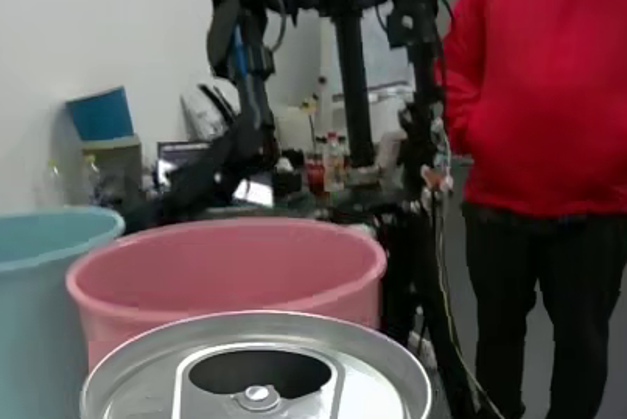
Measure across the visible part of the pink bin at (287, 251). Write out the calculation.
Physical span ≈ 14.7 cm
Edge pixels: (78, 304), (384, 260)
Span in pixels = √((384 - 78)² + (304 - 260)²) = 309 px
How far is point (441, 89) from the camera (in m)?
0.88
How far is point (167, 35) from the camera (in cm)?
242.2
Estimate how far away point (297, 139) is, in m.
2.80
